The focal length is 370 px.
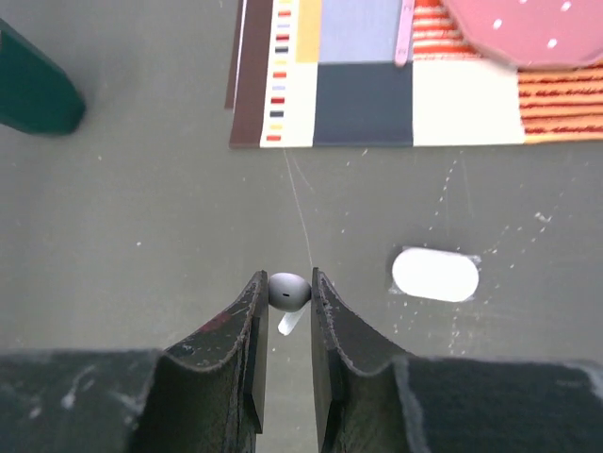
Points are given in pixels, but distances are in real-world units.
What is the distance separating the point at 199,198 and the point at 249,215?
5.5 cm

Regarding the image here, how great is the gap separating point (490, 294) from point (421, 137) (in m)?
0.150

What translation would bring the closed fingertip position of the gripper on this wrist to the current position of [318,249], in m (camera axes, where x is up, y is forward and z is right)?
(0.002, 0.187, 0.020)

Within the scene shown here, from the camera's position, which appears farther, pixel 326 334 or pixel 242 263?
pixel 242 263

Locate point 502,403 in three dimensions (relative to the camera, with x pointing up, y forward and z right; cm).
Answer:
(-1.5, 3.1, 1.7)

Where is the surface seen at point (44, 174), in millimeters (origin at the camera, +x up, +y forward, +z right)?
(60, 397, -279)

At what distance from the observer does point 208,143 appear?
37.2 cm

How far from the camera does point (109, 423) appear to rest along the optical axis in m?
0.030

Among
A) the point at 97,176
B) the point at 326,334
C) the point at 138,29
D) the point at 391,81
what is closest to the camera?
the point at 326,334

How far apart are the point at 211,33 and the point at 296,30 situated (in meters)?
0.093

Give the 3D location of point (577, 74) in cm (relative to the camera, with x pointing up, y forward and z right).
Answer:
(13.8, 32.4, 24.5)

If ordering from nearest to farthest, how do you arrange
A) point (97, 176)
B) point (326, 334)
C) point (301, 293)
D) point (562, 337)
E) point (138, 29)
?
1. point (326, 334)
2. point (301, 293)
3. point (562, 337)
4. point (97, 176)
5. point (138, 29)

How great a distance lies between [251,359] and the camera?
6.8cm

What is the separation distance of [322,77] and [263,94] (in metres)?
0.061

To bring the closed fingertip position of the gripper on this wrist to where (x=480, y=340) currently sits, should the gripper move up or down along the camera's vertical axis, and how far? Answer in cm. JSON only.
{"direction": "down", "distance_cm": 7.1}

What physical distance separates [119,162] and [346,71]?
9.88 inches

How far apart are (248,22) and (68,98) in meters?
0.201

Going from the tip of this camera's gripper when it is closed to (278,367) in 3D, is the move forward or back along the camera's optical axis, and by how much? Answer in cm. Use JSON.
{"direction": "back", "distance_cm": 8.8}

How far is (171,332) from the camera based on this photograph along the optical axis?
1.129 ft

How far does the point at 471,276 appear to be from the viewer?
0.295 metres

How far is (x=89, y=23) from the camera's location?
0.424 metres

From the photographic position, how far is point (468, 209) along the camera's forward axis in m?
0.322

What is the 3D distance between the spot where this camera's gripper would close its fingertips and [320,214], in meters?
0.197

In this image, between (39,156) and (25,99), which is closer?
(25,99)

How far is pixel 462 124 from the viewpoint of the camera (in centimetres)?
33.3

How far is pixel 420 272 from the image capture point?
0.981ft

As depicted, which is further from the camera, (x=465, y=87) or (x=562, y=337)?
(x=465, y=87)
